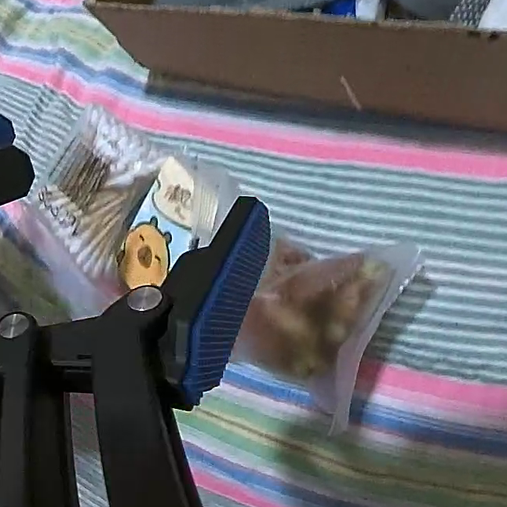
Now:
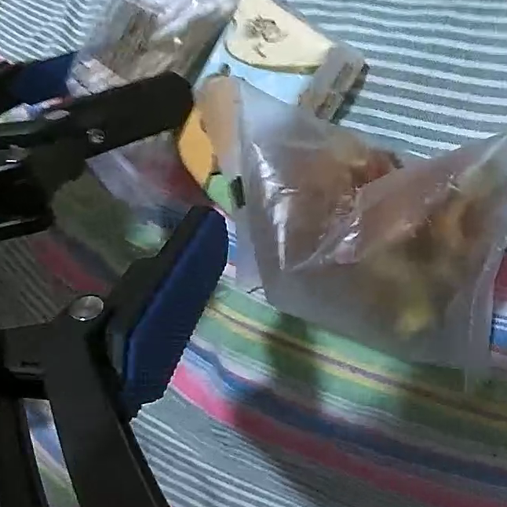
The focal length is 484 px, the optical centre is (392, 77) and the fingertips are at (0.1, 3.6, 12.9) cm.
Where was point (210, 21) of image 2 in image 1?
[146, 178]
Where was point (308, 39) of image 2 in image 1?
[212, 208]
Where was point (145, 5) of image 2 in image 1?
[99, 153]
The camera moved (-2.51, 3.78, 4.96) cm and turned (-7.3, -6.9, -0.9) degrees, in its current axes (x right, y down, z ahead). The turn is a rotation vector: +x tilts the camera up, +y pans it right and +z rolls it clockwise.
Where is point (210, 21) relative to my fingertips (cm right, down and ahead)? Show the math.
Same point in image 1: (146, 178)
Lens distortion: too large to triangulate
Depth by eye ≈ 15.6 cm
Right of the camera ≈ -6.2 cm
Down from the camera ≈ -1.9 cm
From the fingertips = (right, down, depth) − fingertips = (-6.2, -1.9, 15.6) − (0.1, 3.6, 12.9) = (-6.3, -5.5, 2.7) cm
Between the fingers? no
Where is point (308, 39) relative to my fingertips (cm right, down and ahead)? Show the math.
Same point in image 1: (212, 208)
Lens distortion: too large to triangulate
Depth by eye ≈ 13.5 cm
Right of the camera = (x − centre x) × depth ÷ focal length = (308 − 392) × 13.5 ÷ 484 = -2.3 cm
Down from the camera = (y − centre y) × depth ÷ focal length = (39 − 77) × 13.5 ÷ 484 = -1.1 cm
From the fingertips = (right, down, depth) − fingertips = (-2.3, -1.1, 13.5) − (0.1, 3.6, 12.9) = (-2.4, -4.7, 0.6) cm
Between the fingers? no
